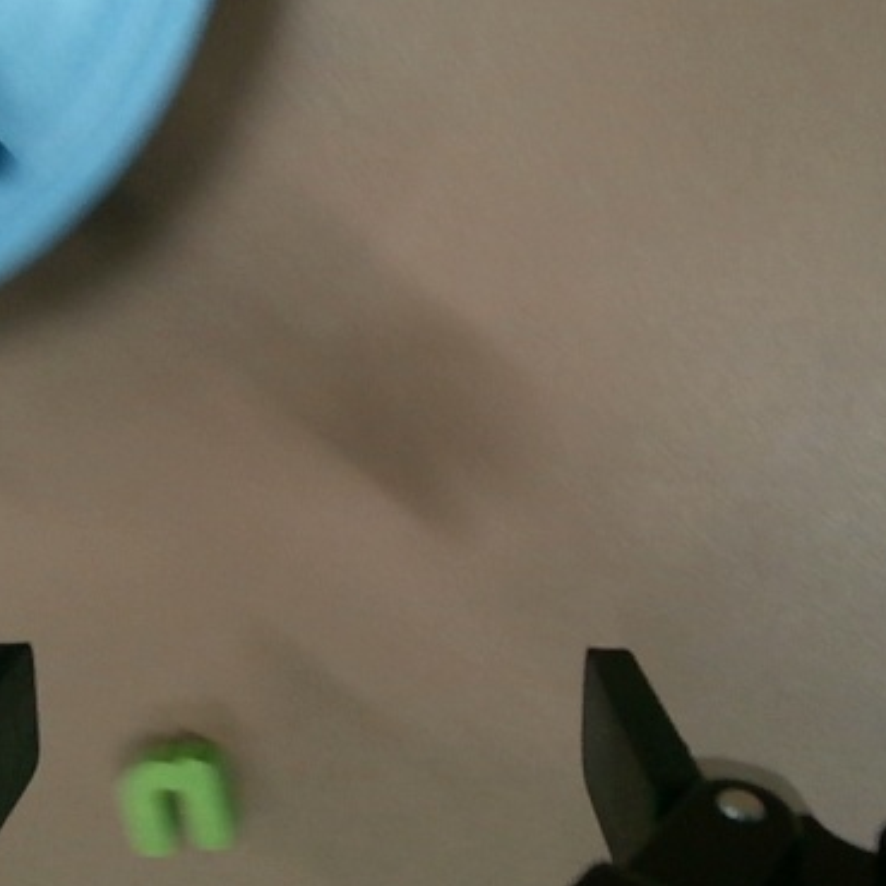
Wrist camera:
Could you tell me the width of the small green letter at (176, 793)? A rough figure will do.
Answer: 1 inch
